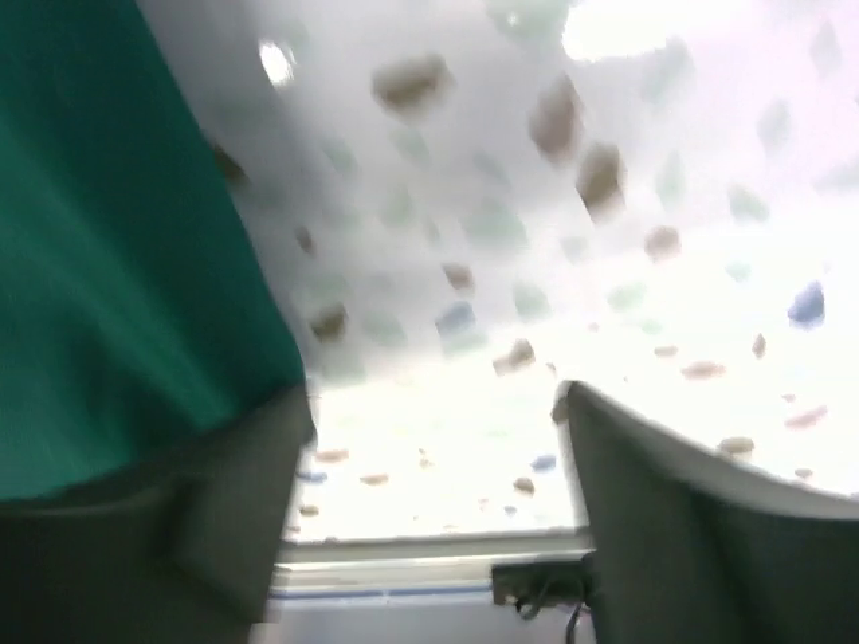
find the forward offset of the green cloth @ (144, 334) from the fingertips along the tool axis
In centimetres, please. About 1.8 cm along the axis.
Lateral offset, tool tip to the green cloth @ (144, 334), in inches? Approximately 3.5 in left.
